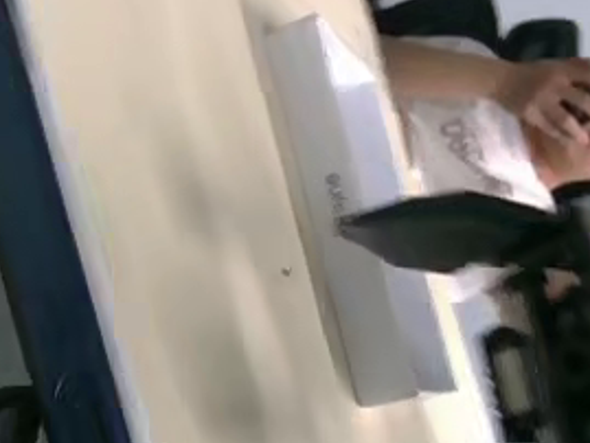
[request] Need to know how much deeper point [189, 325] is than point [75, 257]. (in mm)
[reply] 158 millimeters
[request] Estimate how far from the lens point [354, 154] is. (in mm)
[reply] 400 millimeters
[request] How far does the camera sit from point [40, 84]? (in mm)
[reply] 106 millimeters
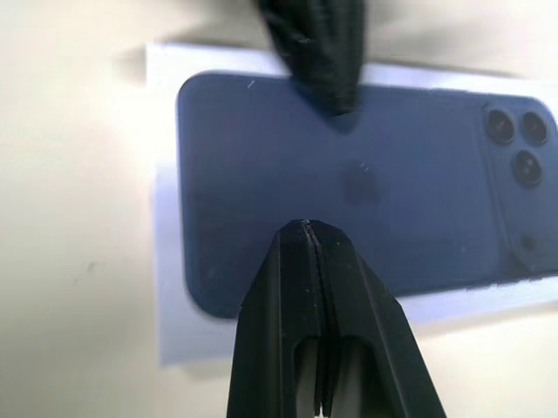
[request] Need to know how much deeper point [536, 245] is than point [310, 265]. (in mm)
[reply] 58 millimeters
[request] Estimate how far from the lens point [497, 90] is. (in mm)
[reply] 142 millimeters
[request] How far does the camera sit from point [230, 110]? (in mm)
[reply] 103 millimeters
